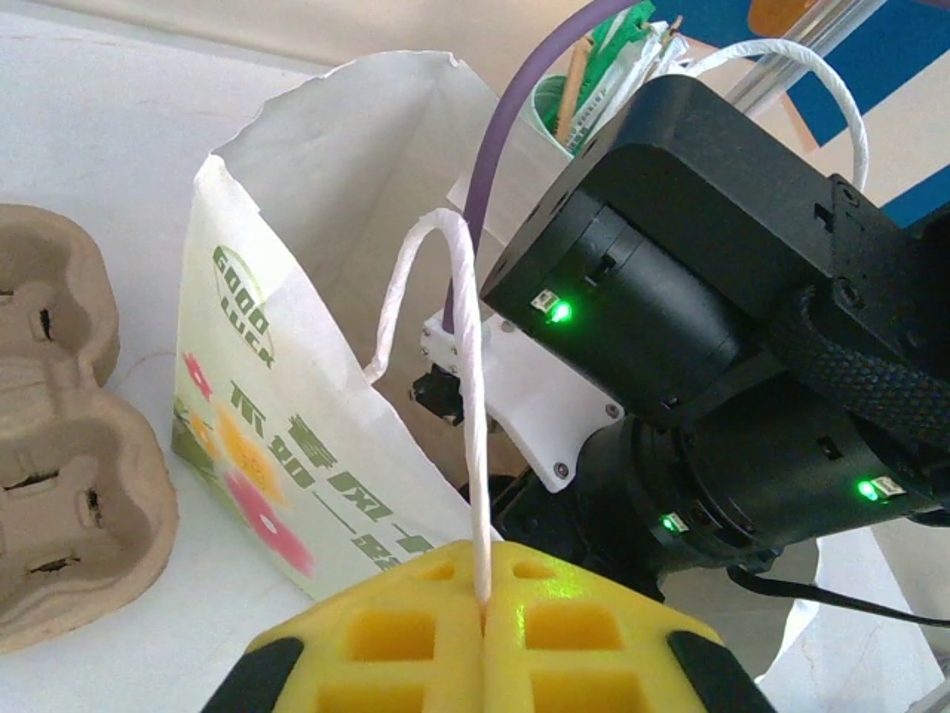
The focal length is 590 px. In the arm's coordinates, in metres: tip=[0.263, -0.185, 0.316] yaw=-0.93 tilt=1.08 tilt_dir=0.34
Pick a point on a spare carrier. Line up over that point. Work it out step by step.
Spare carrier: pixel (60, 446)
Spot straight below the gripper: (226, 670)
Error right in the image: about -0.105 m
Error up in the image: about 0.092 m
Image right, in the arm's axes = (cos(yaw), sin(yaw)) = (cos(-0.93), sin(-0.93)) = (0.598, -0.802)
Image up, in the arm's axes = (-sin(yaw), cos(yaw)) = (0.802, 0.598)
Move = error right * image right + error up * image up = -0.105 * (0.598, -0.802) + 0.092 * (0.802, 0.598) = (0.011, 0.139) m
Target = tip + move = (0.263, -0.185) + (0.011, 0.139) = (0.274, -0.046) m
Length of the move = sqrt(0.011^2 + 0.139^2) = 0.139 m
Lined up to begin with (within 0.02 m)? 0.139 >= 0.02, so no
